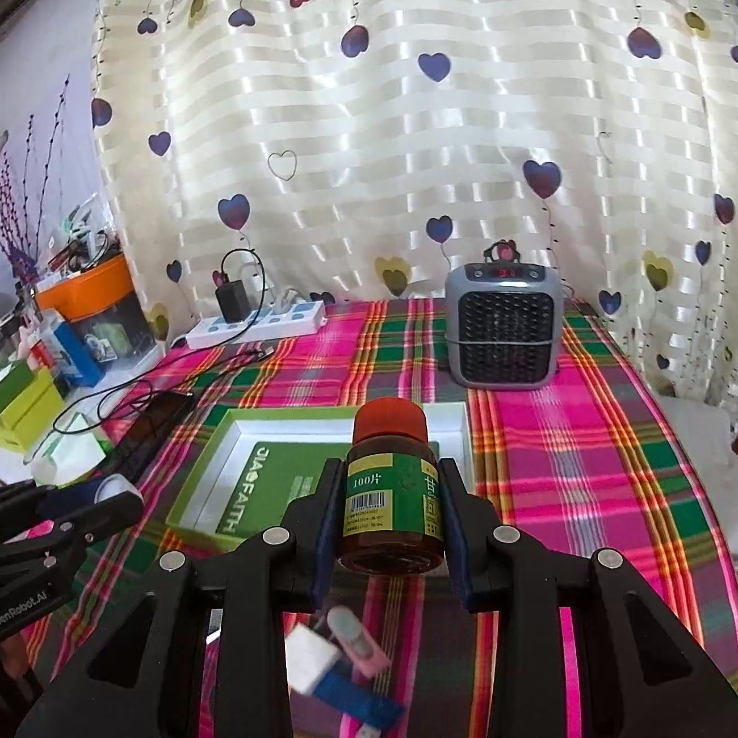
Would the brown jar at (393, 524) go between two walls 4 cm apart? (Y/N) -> Y
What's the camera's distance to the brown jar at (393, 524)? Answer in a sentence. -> From the lens, the brown jar at (393, 524) is about 8.6 cm away.
